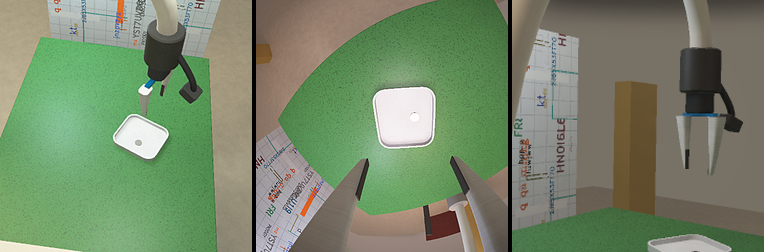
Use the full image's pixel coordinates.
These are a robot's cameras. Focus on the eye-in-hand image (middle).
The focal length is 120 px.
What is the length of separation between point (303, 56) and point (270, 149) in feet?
4.205

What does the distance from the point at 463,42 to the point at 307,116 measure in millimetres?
396

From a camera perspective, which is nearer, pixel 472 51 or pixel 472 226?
pixel 472 51

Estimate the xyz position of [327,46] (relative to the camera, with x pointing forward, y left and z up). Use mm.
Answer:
(993, 617, 846)

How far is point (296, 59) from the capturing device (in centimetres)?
107.9

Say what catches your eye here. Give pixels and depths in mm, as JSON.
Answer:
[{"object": "tray", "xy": [398, 114], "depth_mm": 233}, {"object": "coin", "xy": [414, 117], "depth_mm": 229}]

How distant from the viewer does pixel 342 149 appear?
297 millimetres

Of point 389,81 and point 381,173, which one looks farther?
point 381,173

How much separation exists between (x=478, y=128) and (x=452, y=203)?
0.337 meters

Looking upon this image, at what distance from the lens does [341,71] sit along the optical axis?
0.215 metres

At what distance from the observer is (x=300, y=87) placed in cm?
24.1

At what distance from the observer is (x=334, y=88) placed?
232 millimetres

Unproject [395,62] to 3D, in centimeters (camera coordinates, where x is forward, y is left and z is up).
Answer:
(19.5, -2.3, 11.7)

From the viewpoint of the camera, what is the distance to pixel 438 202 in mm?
1837

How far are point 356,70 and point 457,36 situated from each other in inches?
8.32

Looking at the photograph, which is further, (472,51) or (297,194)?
(297,194)

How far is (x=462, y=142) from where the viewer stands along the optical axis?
0.241 meters

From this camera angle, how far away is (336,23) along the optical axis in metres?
0.872
